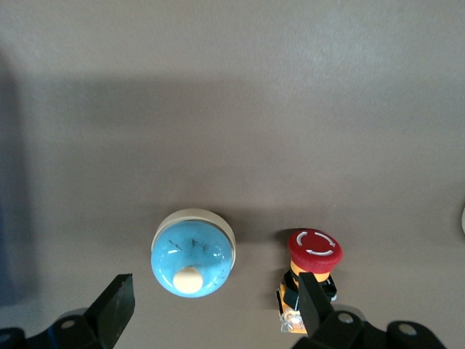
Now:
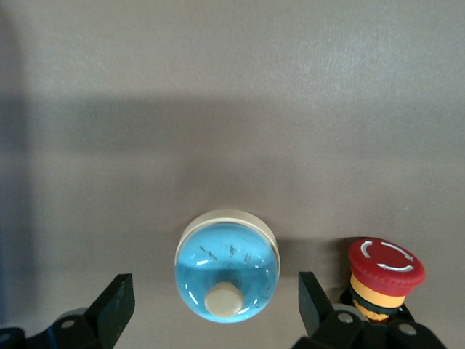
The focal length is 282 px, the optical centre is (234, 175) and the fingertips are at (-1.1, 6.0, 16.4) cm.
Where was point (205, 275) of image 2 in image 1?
[173, 262]
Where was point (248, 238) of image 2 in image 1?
[207, 232]
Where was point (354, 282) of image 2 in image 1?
[292, 265]
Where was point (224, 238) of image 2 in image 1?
[188, 233]
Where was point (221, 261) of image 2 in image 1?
[185, 251]
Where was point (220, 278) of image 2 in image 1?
[185, 264]
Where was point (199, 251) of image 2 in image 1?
[168, 244]
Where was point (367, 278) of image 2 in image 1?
[299, 261]
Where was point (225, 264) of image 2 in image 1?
[188, 253]
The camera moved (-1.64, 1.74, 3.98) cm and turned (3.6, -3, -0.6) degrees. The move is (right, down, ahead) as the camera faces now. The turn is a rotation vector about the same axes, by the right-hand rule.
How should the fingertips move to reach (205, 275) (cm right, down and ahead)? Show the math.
Match in image 1: (173, 262)
Lens distortion: small
Corrected for the turn = (173, 262) rotated by (-3.6, 3, 0.6) degrees = (186, 280)
Parallax in x = 186 - 205 = -19 px
Pixels from centre = 186 - 234 = -48 px
Depth = (focal length × move right - pixels from centre × move ahead) / parallax = (282 × (-1.64) - (-48) × 3.98) / (-19) = (-462.48 - (-191.04)) / (-19) = -271.44 / (-19) = 14.3 cm
Right of the camera = (x - centre x) × depth / focal length = (205 - 234) × 14.3 / 282 = -1.5 cm
Down from the camera = (y - centre y) × depth / focal length = (275 - 175) × 14.3 / 282 = 5.1 cm
From the fingertips = (right, down, depth) - fingertips = (-1.5, 5.1, 14.3) - (-1.1, 6.0, 16.4) = (-0.4, -0.9, -2.1) cm
If I closed now, would that point be between the fingertips? maybe
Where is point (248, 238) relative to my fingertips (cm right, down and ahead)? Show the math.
Match in image 1: (207, 232)
Lens distortion: small
Corrected for the turn = (207, 232) rotated by (-3.6, 3, 0.6) degrees = (221, 250)
Parallax in x = 221 - 248 = -27 px
Pixels from centre = 221 - 234 = -13 px
Depth = (focal length × move right - pixels from centre × move ahead) / parallax = (282 × (-1.64) - (-13) × 3.98) / (-27) = (-462.48 - (-51.74)) / (-27) = -410.74 / (-27) = 15.2 cm
Right of the camera = (x - centre x) × depth / focal length = (248 - 234) × 15.2 / 282 = 0.8 cm
Down from the camera = (y - centre y) × depth / focal length = (238 - 175) × 15.2 / 282 = 3.4 cm
From the fingertips = (right, down, depth) - fingertips = (0.8, 3.4, 15.2) - (-1.1, 6.0, 16.4) = (1.9, -2.6, -1.2) cm
If I closed now, would that point be between the fingertips? no
